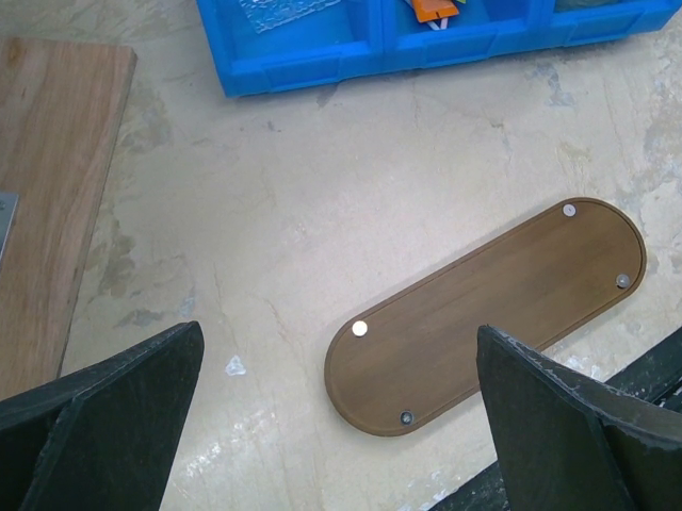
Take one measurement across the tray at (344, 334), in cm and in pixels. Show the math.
Real size ≈ 30.9 cm
Opposite edges: (333, 404), (633, 224)
Size in pixels = sqrt((633 - 333)^2 + (404 - 224)^2) = 350 px
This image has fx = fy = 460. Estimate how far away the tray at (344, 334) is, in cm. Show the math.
Depth = focal length * real size / size in pixels = 460 * 30.9 / 350 = 40.6 cm
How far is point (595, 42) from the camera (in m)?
0.47
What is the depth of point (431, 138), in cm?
46.0
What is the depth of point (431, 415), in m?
0.36
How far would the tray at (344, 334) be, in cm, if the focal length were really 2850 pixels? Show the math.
Depth = focal length * real size / size in pixels = 2850 * 30.9 / 350 = 251.6 cm
